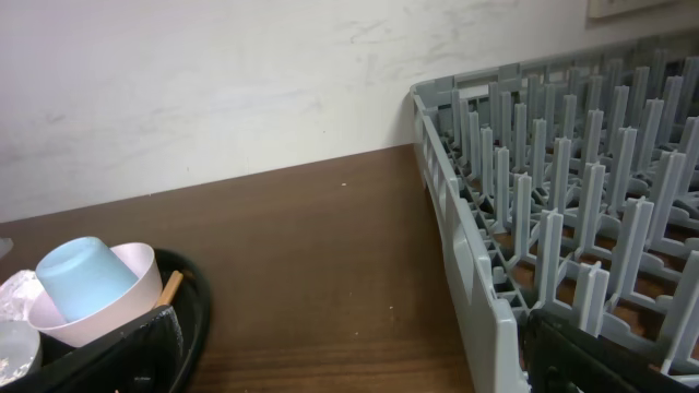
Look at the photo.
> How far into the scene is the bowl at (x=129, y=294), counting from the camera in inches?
13 inches
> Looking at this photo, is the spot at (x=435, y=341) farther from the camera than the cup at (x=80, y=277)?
No
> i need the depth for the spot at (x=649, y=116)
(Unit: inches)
14 inches
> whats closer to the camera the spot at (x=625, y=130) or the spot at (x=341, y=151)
The spot at (x=625, y=130)
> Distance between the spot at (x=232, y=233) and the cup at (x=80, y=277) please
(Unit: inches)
7 inches
